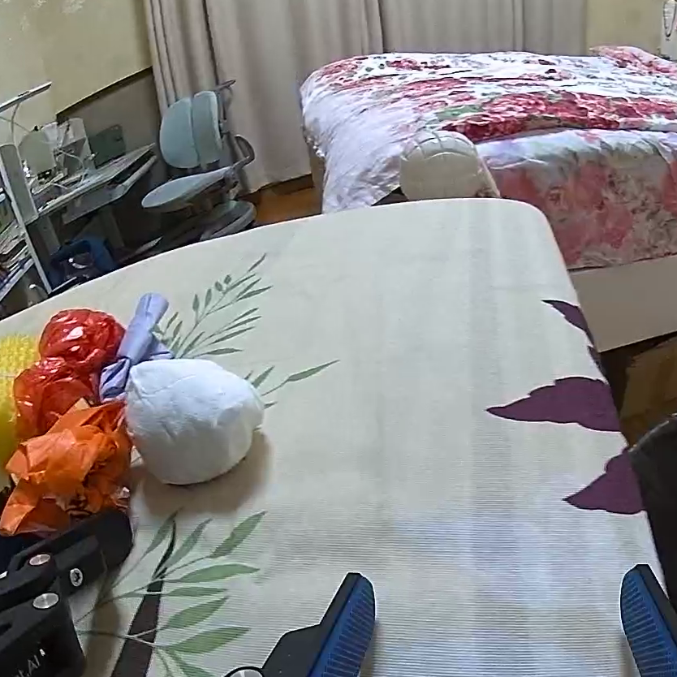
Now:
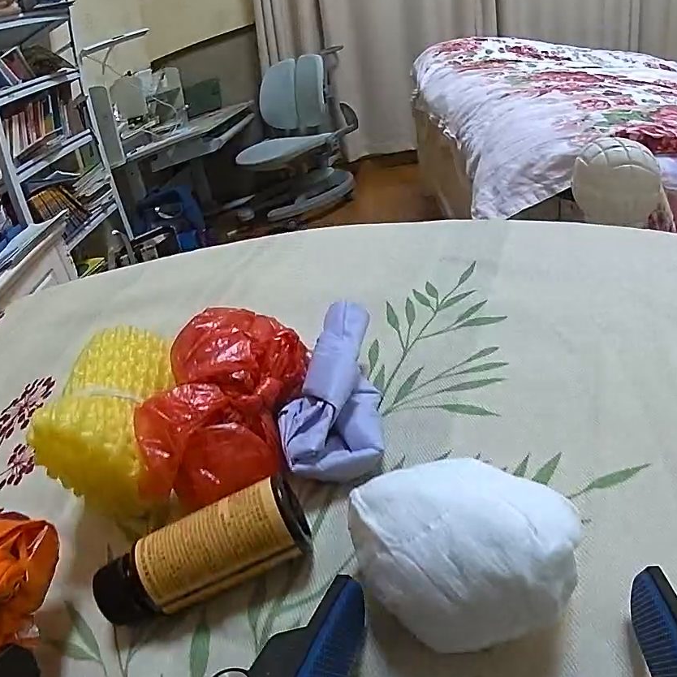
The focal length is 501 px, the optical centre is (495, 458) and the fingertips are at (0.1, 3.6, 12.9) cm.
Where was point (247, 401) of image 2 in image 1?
[81, 364]
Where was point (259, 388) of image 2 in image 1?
[88, 356]
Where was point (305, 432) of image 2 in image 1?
[112, 377]
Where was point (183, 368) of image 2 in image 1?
[43, 351]
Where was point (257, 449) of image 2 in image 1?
[84, 393]
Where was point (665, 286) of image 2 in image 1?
[409, 239]
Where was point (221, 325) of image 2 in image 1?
[67, 319]
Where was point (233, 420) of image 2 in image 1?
[71, 377]
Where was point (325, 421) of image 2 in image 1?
[124, 369]
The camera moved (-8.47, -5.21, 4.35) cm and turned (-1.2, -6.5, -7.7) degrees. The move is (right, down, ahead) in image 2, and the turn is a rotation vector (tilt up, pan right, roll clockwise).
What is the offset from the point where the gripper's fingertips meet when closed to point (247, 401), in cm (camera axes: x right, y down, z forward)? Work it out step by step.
In image 1: (81, 364)
Lens distortion: too large to triangulate
Depth ≈ 14.1 cm
Right of the camera ≈ -7.7 cm
Down from the camera ≈ -1.8 cm
From the fingertips = (right, down, depth) - fingertips = (-7.7, -1.8, 14.1) - (0.1, 3.6, 12.9) = (-7.8, -5.4, 1.2) cm
If I closed now, would that point be between the fingertips? no
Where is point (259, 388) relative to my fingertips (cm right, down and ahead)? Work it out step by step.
In image 1: (88, 356)
Lens distortion: too large to triangulate
Depth ≈ 14.6 cm
Right of the camera ≈ -7.6 cm
Down from the camera ≈ -2.2 cm
From the fingertips = (right, down, depth) - fingertips = (-7.6, -2.2, 14.6) - (0.1, 3.6, 12.9) = (-7.7, -5.8, 1.7) cm
If I closed now, would that point be between the fingertips? no
